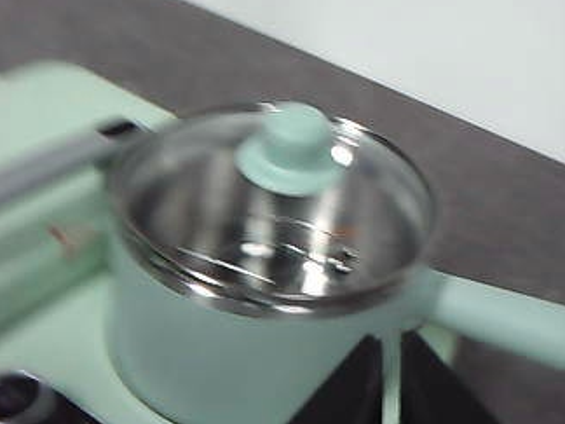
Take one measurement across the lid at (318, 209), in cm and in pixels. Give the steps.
Real size ≈ 15.4 cm
Endpoints: (115, 209), (433, 209)
Size in the image = 433 − 115 = 318 px
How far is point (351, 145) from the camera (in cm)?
43.9
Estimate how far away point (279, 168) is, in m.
0.42
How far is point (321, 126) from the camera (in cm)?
41.8
